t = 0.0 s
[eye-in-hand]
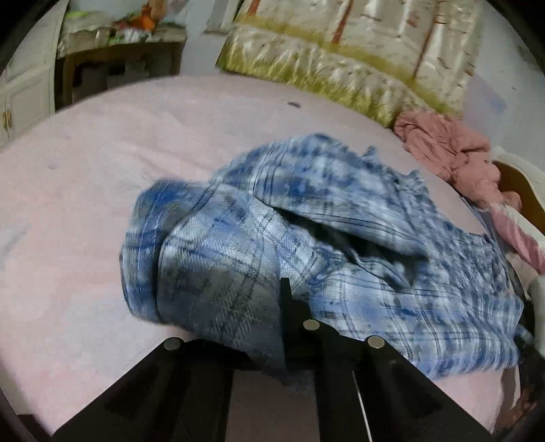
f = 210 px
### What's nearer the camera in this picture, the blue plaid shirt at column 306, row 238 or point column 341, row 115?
The blue plaid shirt at column 306, row 238

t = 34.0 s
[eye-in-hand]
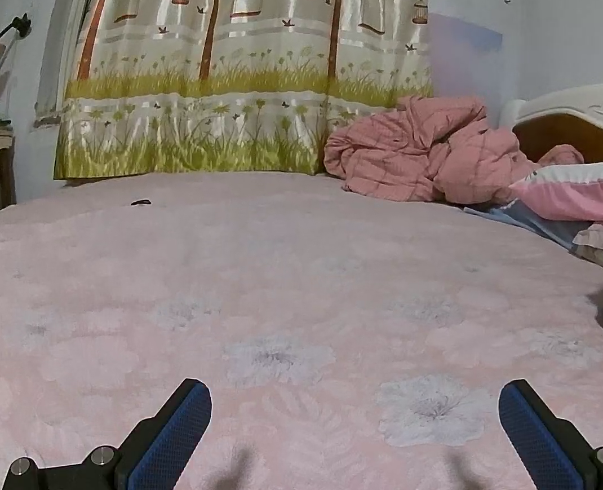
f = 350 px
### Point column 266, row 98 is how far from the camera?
Approximately 125.3 cm

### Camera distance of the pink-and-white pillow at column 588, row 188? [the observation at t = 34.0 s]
Approximately 51.0 cm

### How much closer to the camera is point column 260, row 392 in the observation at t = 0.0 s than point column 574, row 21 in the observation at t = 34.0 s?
76.2 cm

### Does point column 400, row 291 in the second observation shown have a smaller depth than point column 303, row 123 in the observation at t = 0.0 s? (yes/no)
Yes

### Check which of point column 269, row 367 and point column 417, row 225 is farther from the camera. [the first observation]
Point column 417, row 225

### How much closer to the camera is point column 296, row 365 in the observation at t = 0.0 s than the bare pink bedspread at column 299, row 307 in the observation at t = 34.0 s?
26.7 cm

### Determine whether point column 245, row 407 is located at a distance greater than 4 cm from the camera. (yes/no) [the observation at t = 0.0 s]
Yes

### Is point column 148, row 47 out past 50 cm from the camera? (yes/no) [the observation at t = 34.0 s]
Yes

